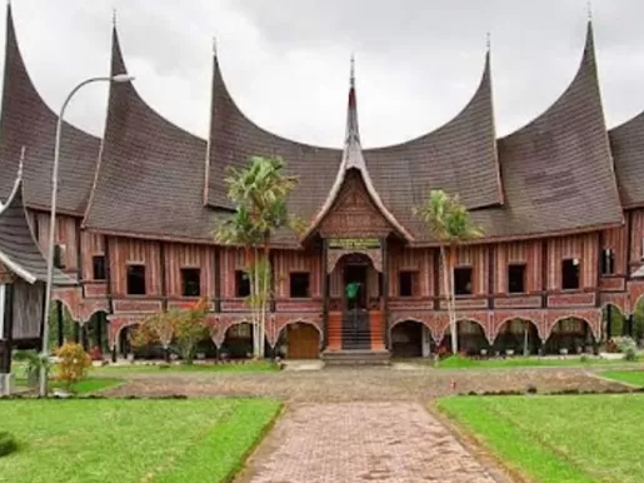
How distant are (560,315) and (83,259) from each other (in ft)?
61.7

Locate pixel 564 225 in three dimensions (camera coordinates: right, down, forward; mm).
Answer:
(9329, -599, 35902)

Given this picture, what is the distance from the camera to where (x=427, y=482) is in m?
10.6

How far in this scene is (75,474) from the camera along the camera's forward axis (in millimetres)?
10882

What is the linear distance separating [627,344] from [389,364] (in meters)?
8.50

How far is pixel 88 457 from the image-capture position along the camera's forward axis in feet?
39.8

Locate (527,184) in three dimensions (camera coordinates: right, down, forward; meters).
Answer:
(8.59, -2.38, 39.09)

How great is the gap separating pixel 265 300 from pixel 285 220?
10.3 feet

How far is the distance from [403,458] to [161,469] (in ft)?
10.3

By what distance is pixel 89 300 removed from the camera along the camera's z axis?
36.7m

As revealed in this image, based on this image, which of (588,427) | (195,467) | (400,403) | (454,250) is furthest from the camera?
(454,250)

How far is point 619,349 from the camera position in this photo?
3683 centimetres

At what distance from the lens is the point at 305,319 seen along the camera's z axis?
1495 inches

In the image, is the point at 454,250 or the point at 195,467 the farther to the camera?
the point at 454,250

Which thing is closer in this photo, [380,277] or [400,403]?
[400,403]

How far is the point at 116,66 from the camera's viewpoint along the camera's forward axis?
3924 centimetres

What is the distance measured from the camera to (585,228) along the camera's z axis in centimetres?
3504

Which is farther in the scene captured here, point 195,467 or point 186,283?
point 186,283

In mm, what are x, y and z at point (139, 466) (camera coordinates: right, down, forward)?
(-2171, 2670, 11349)

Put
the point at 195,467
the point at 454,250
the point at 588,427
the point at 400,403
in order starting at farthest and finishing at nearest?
the point at 454,250 > the point at 400,403 > the point at 588,427 > the point at 195,467

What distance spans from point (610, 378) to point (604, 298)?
1224cm

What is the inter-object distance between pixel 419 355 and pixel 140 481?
30.0 m

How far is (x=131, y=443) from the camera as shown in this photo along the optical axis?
13.2 m
